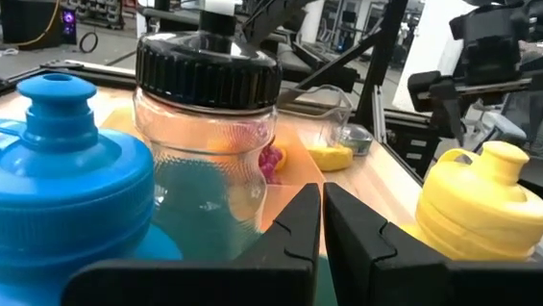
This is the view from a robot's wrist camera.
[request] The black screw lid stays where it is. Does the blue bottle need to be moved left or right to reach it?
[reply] Right.
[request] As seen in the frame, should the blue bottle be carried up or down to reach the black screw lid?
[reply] Up.
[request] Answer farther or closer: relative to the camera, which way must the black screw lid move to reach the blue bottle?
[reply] Closer.
